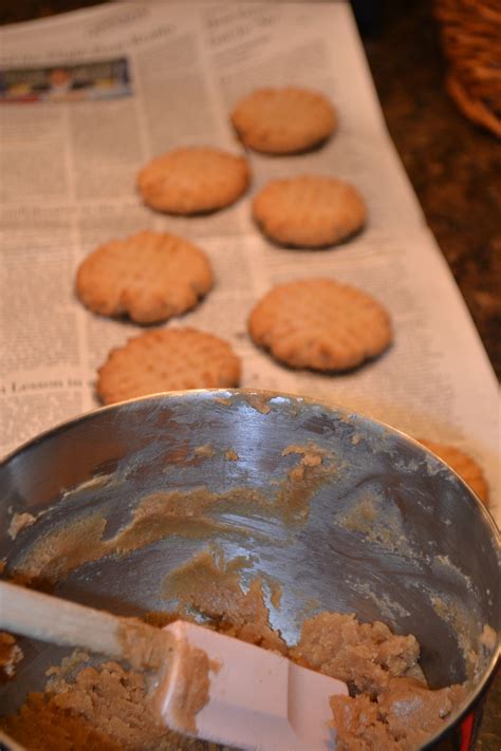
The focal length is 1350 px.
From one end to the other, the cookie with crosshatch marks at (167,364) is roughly 6.3 cm.
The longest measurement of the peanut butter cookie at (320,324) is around 6.7 cm.
